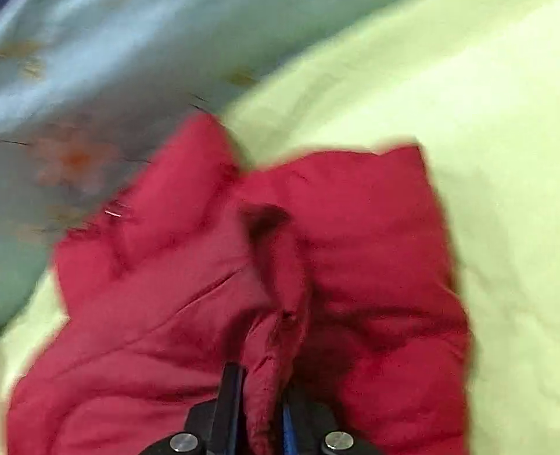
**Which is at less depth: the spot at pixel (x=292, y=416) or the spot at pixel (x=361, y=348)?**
the spot at pixel (x=292, y=416)

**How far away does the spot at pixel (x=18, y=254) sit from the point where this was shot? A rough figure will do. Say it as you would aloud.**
forty-one centimetres

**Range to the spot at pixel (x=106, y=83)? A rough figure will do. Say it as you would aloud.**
twenty-eight centimetres

